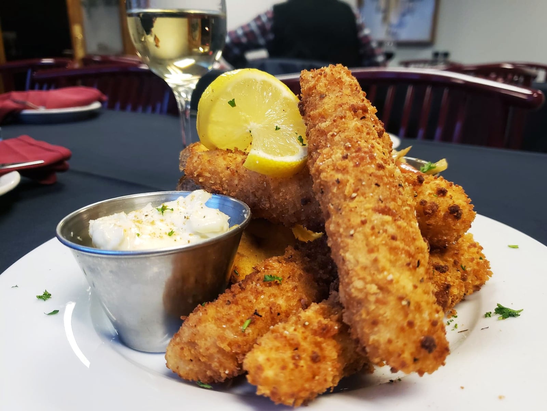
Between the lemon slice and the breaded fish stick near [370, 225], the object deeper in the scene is the lemon slice.
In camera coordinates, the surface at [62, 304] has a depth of 223 mm.
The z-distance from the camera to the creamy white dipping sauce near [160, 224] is 225 mm.
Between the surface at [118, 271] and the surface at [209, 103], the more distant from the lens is the surface at [209, 103].
